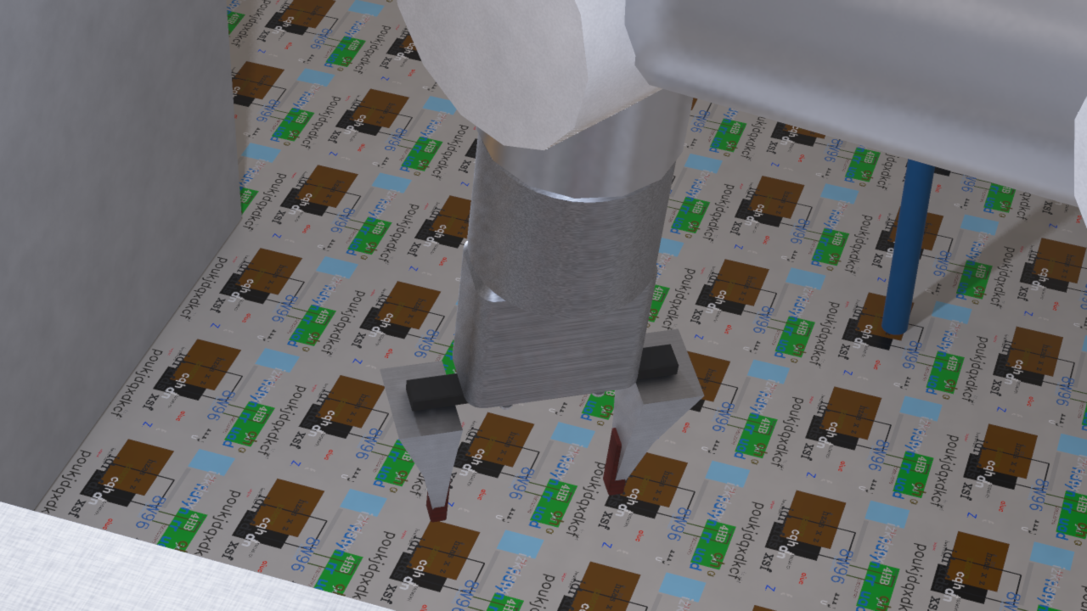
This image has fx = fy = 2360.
The distance from the camera to point [290, 556] is 7 ft.
The range from the camera to point [549, 383] is 3 ft.
The distance between the lens and point [692, 115] is 9 ft.
Point [627, 436] appears at a camera distance of 3 ft.
Along the camera's viewing axis, point [454, 510] is 8 ft out.
The image puts point [1006, 236] at a depth of 9 ft.
